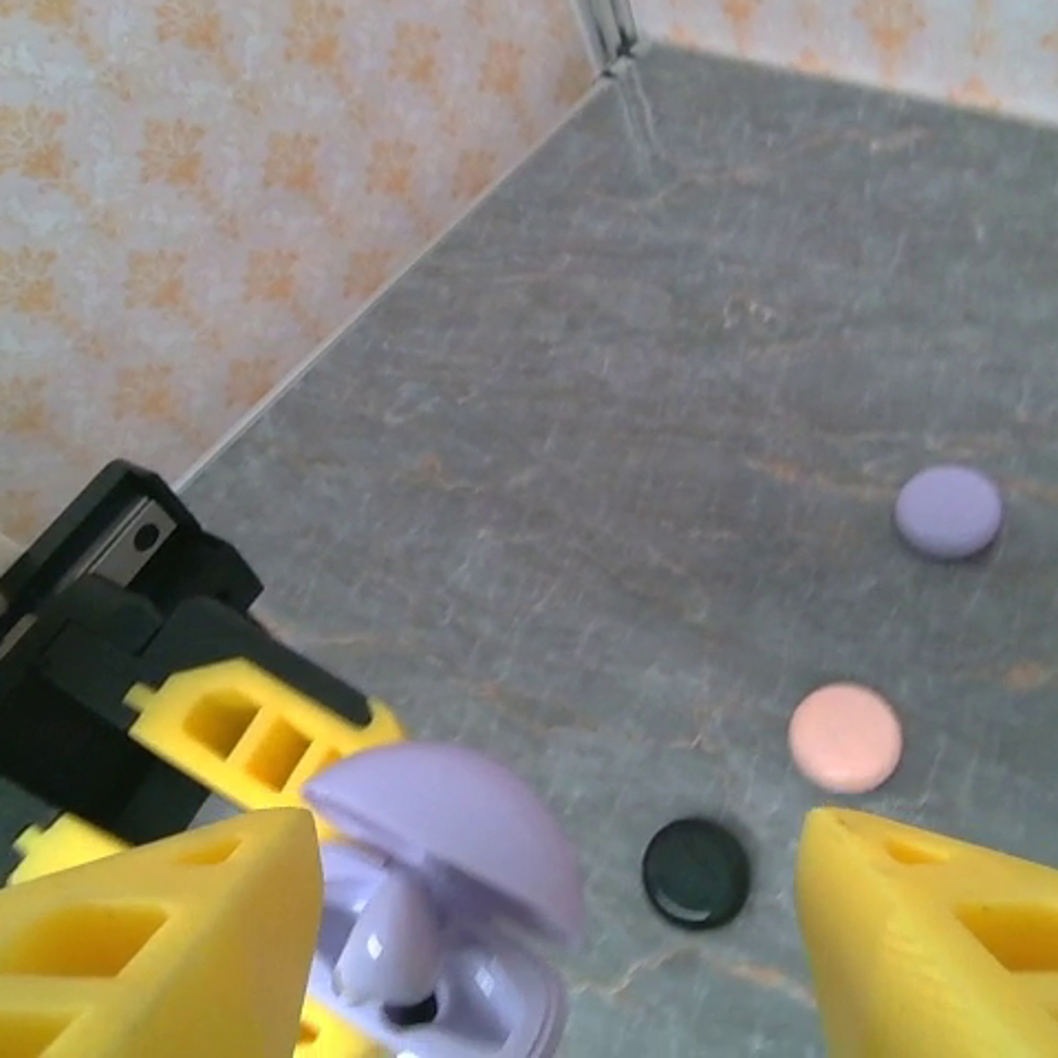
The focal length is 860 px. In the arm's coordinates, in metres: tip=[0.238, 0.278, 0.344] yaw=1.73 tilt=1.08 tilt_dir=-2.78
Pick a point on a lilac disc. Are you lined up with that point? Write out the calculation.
Lilac disc: at (951, 505)
Where the gripper would land if lowered straight down: (838, 1029)
Error right in the picture ≈ 0.095 m
Error up in the picture ≈ 0.224 m
Picture right, in the arm's axes = (cos(yaw), sin(yaw)) = (cos(1.73), sin(1.73)) = (-0.159, 0.987)
Picture up, in the arm's axes = (-sin(yaw), cos(yaw)) = (-0.987, -0.159)
Move = error right × picture right + error up × picture up = 0.095 × (-0.159, 0.987) + 0.224 × (-0.987, -0.159) = (-0.236, 0.058) m
Goal = tip + move = (0.238, 0.278) + (-0.236, 0.058) = (0.002, 0.336) m
Length of the move = √((-0.236)² + 0.058²) = 0.243 m
Lined up (within 0.02 m)? 0.243 ≥ 0.02, so no
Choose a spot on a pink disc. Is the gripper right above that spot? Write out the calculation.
Pink disc: at (843, 732)
Where the gripper would land if lowered straight down: (838, 1029)
Error right in the picture ≈ 0.023 m
Error up in the picture ≈ 0.116 m
Picture right, in the arm's axes = (cos(yaw), sin(yaw)) = (cos(1.73), sin(1.73)) = (-0.159, 0.987)
Picture up, in the arm's axes = (-sin(yaw), cos(yaw)) = (-0.987, -0.159)
Move = error right × picture right + error up × picture up = 0.023 × (-0.159, 0.987) + 0.116 × (-0.987, -0.159) = (-0.118, 0.004) m
Goal = tip + move = (0.238, 0.278) + (-0.118, 0.004) = (0.120, 0.282) m
Length of the move = √((-0.118)² + 0.004²) = 0.118 m
Lined up (within 0.02 m)? 0.118 ≥ 0.02, so no
